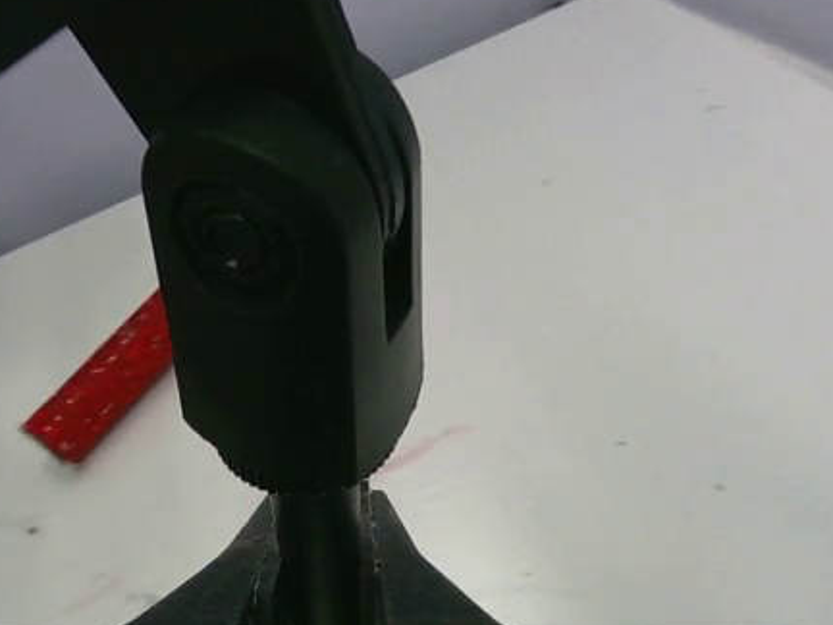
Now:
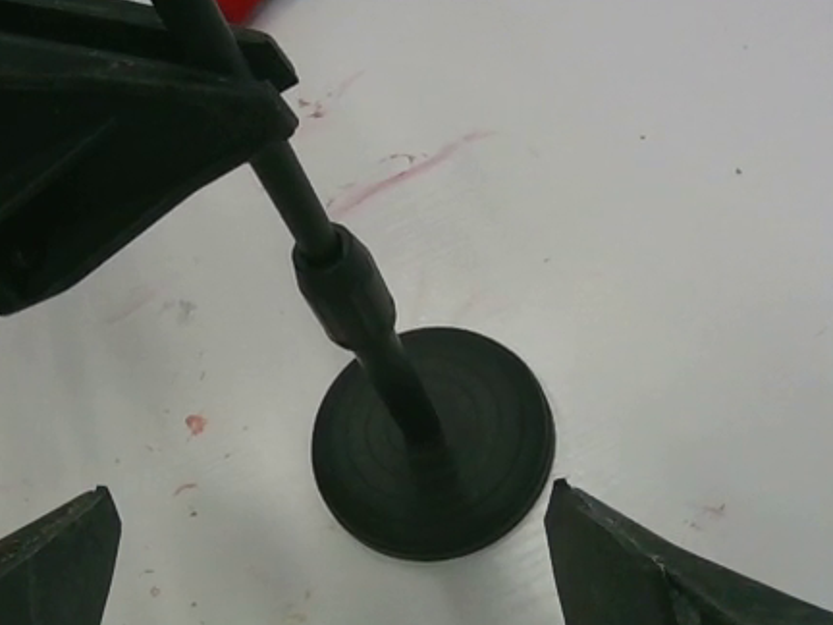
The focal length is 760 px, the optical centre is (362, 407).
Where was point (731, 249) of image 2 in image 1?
[719, 575]
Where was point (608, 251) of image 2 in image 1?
[591, 569]
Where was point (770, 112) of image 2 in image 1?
[745, 425]
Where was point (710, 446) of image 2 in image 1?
out of view
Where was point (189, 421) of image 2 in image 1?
out of view
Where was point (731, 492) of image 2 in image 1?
out of view
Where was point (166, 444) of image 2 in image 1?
out of view
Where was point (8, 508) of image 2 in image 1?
out of view
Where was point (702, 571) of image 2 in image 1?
on the gripper
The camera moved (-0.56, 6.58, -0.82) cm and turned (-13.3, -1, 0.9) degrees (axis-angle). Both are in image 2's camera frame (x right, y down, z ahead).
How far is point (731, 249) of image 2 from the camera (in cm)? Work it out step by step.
Match in image 1: (719, 575)
Lens distortion: small
With the camera's turn undone = (719, 575) rotated by (13.3, 1, -0.9) degrees = (728, 391)
Disparity in y = 391 - 249 = 142 px
Pixels from centre = 391 - 407 = -16 px
Depth = (focal length * move down - pixels from centre * move ahead) / disparity = (760 * 6.58 - (-16) * (-0.82)) / 142 = (5000.8 - 13.12) / 142 = 4987.68 / 142 = 35.1 cm
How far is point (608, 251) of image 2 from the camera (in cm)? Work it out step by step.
Match in image 1: (591, 569)
Lens distortion: small
With the camera's turn undone = (591, 569) rotated by (13.3, 1, -0.9) degrees = (602, 387)
Disparity in y = 387 - 251 = 136 px
Pixels from centre = 387 - 407 = -20 px
Depth = (focal length * move down - pixels from centre * move ahead) / disparity = (760 * 6.58 - (-20) * (-0.82)) / 136 = (5000.8 - 16.4) / 136 = 4984.4 / 136 = 36.6 cm
